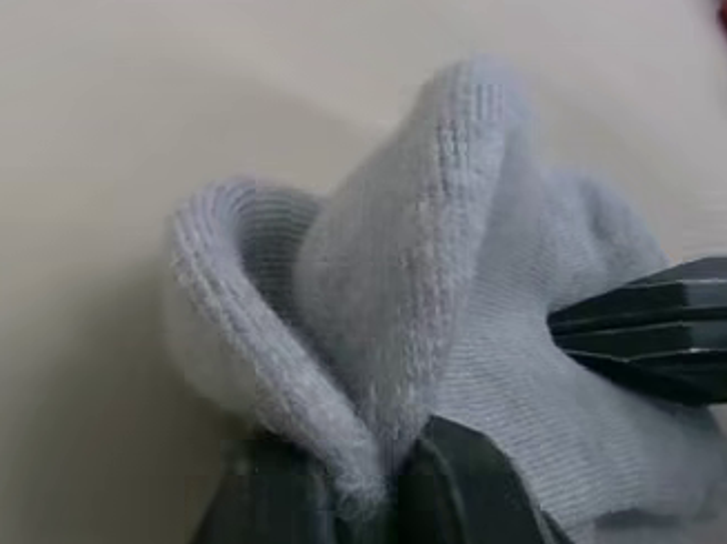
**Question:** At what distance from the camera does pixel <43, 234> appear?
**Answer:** 111mm.

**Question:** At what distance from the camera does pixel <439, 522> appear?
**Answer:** 71mm.

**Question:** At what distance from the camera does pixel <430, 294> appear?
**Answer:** 82mm.

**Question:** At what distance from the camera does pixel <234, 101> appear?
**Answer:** 151mm.

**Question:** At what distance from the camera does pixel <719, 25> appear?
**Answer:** 409mm.

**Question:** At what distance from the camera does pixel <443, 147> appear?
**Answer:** 90mm.

